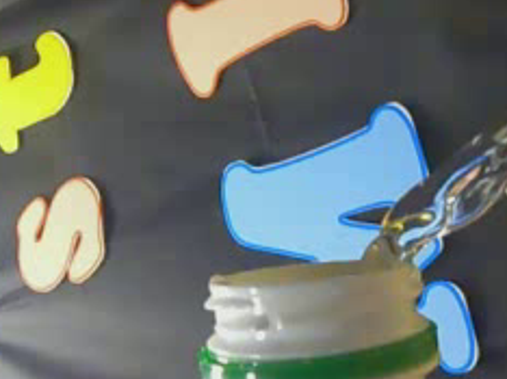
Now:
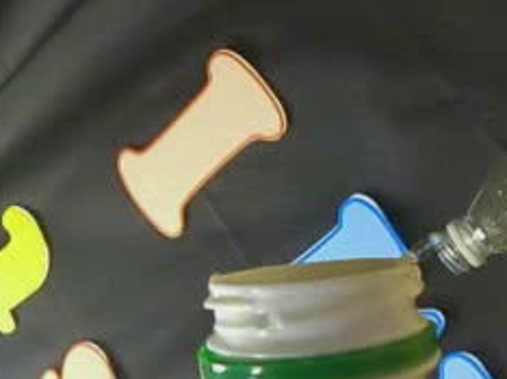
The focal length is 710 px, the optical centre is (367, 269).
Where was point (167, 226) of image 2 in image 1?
[199, 85]
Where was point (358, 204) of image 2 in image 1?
[392, 112]
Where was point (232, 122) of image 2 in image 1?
[294, 3]
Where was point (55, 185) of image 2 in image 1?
[99, 20]
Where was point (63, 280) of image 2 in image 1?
[80, 113]
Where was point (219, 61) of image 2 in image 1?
out of view
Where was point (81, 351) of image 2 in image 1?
[76, 186]
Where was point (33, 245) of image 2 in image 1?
[60, 73]
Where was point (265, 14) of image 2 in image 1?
out of view
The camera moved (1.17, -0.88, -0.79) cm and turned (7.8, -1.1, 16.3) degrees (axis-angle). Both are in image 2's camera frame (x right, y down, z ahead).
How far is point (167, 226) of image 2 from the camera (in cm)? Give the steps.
Same point in image 1: (199, 85)
Lens distortion: too large to triangulate
Depth by eye ≈ 97.6 cm
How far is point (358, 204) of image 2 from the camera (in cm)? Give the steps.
Same point in image 1: (392, 112)
Lens distortion: too large to triangulate
Depth by eye ≈ 85.3 cm
